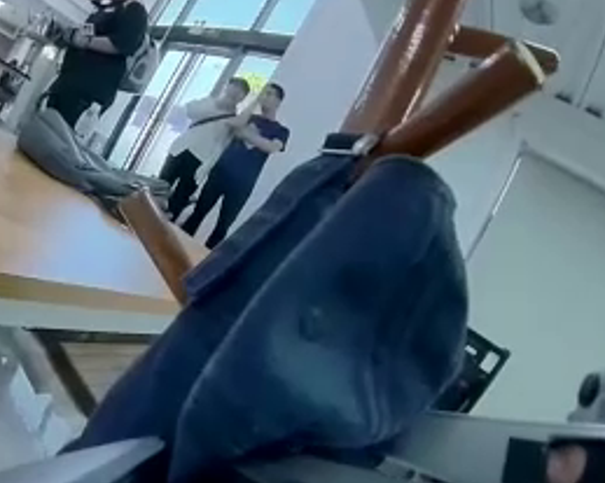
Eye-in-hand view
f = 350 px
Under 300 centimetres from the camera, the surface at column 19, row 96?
No.
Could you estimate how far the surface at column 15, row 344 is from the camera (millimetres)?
1074 millimetres.
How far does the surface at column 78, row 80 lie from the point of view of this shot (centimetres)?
171.5 centimetres.
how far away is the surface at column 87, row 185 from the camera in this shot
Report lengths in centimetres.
67.1 centimetres.
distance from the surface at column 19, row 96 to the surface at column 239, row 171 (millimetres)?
5909 millimetres.
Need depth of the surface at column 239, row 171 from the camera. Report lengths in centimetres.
291.1 centimetres.
